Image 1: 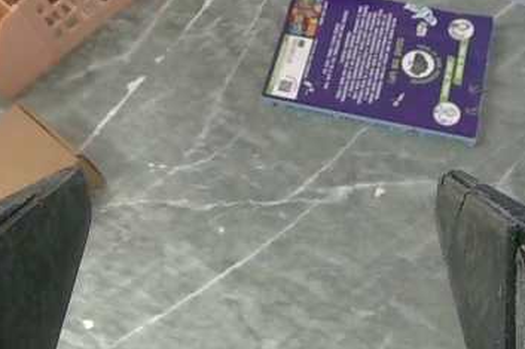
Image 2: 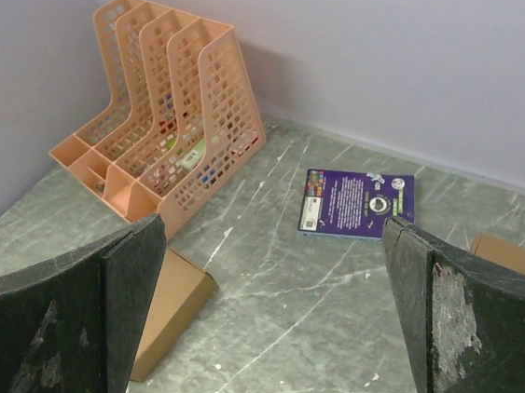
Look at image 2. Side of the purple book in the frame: right.
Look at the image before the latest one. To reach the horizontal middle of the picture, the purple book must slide left.
